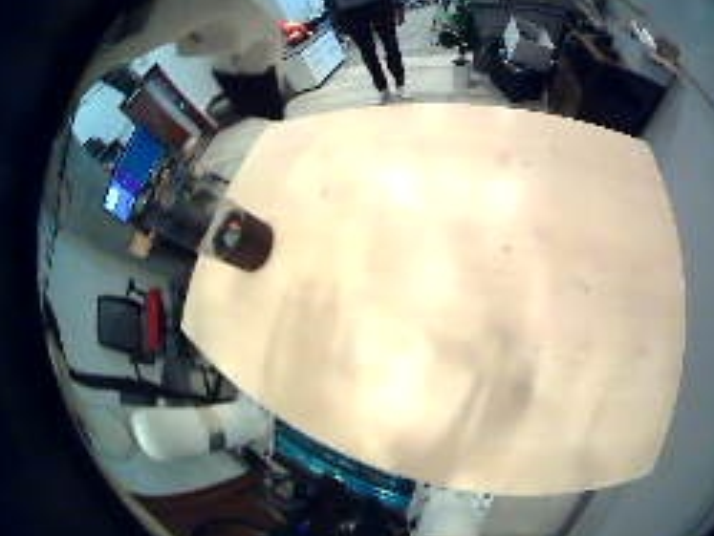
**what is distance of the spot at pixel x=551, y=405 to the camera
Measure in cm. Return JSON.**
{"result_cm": 18.6}

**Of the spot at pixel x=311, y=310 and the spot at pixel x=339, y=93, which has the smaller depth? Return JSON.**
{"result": "spot at pixel x=311, y=310"}

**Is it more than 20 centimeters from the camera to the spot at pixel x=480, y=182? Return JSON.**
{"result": true}

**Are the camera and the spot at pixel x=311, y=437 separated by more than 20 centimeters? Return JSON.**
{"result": true}

